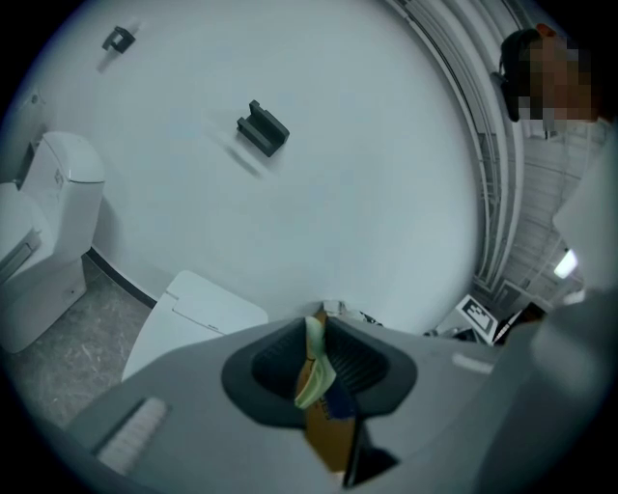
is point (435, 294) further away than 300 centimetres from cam no
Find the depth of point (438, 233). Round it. roughly 94 centimetres
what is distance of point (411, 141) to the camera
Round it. roughly 60 centimetres
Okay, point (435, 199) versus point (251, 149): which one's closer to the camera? point (251, 149)
